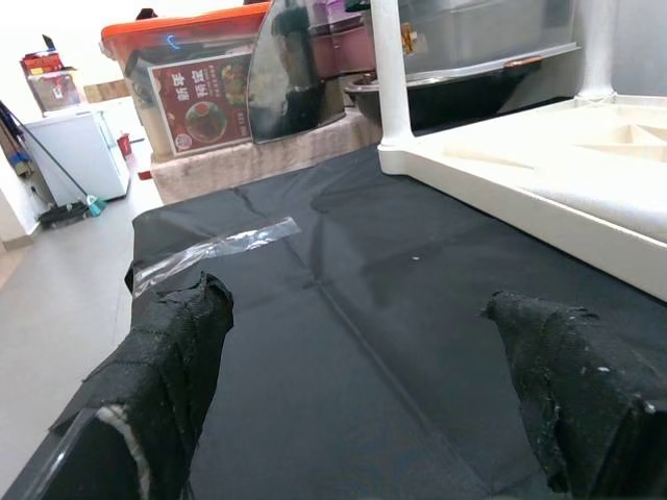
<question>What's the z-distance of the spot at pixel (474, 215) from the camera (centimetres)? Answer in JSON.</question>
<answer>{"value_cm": 38.0}</answer>
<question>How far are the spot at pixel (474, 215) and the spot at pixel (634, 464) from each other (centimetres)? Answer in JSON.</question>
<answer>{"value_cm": 33.4}</answer>
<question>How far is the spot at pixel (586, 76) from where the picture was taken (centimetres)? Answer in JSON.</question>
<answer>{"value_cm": 60.2}</answer>
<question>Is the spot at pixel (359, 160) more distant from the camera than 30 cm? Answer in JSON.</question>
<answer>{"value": true}</answer>
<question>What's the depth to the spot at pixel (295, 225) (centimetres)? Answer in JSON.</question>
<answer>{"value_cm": 42.7}</answer>
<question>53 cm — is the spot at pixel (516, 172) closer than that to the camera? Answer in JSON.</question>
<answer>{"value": true}</answer>
